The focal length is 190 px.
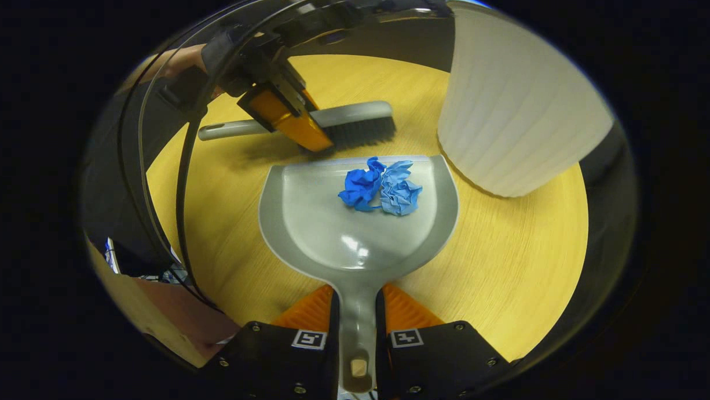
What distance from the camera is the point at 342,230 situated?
179 millimetres

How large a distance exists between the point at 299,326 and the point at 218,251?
0.195m

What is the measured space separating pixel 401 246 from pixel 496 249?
12.8cm

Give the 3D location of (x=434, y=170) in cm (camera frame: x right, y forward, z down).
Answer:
(8.7, 18.9, -3.7)

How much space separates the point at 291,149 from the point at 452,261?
0.268 m

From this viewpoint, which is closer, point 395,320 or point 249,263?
point 395,320

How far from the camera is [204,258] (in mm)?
191

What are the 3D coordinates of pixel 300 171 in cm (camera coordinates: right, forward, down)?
(-6.2, 20.5, -3.8)

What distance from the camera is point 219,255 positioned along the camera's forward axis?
192 millimetres

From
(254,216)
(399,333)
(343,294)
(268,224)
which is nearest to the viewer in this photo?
(399,333)

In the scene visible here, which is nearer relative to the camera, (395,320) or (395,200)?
(395,320)

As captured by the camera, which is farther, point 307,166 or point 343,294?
point 307,166

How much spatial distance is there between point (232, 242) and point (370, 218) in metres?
0.182

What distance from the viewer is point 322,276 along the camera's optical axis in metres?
0.138

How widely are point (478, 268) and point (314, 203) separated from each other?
0.667ft

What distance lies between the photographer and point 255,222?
20.7cm

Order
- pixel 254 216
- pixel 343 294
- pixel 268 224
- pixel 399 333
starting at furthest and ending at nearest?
pixel 254 216
pixel 268 224
pixel 343 294
pixel 399 333

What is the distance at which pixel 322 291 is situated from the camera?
123mm

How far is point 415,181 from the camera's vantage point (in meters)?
0.191

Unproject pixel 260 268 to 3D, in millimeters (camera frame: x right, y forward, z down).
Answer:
(-110, 183, 90)

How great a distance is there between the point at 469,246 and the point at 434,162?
0.381 ft

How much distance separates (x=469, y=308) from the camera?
0.473 feet

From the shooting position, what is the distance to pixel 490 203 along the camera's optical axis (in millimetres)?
192
